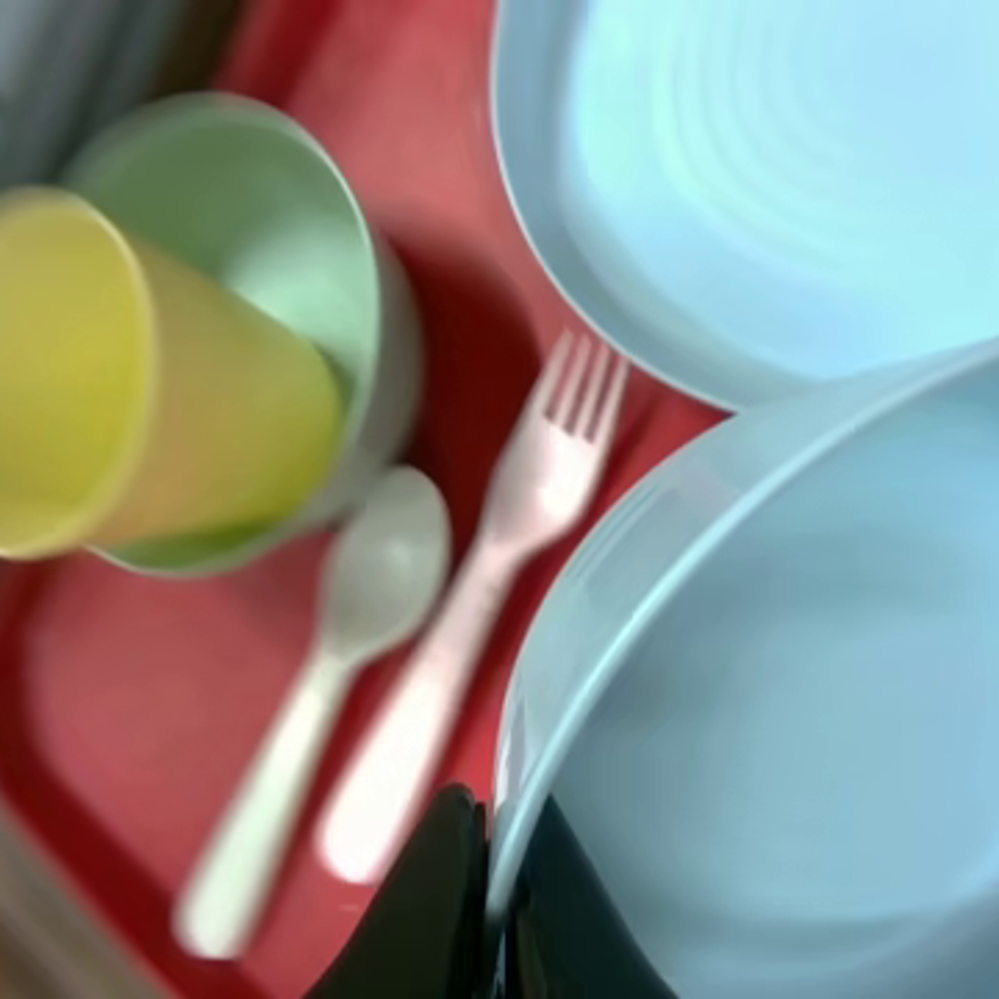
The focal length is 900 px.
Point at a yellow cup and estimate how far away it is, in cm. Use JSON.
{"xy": [84, 403], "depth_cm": 22.9}
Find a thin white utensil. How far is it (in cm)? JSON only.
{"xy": [550, 462], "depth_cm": 22.7}
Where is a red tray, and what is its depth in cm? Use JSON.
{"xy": [131, 667], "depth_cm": 28.9}
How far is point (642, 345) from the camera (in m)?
0.210
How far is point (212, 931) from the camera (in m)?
0.259
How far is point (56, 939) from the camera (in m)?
0.300
